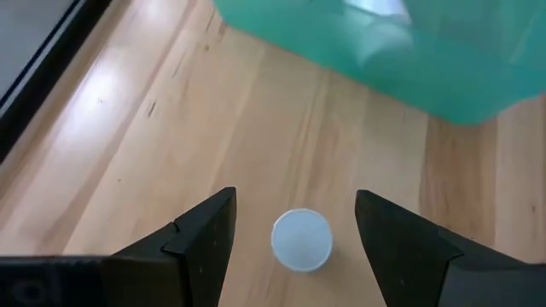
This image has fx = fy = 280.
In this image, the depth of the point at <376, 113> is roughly 21 cm.
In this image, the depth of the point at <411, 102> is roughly 20 cm.
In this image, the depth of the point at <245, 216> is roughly 19 cm.
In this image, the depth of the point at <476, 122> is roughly 18 cm.
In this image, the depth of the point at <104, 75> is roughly 26 cm.
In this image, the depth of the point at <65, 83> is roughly 26 cm.
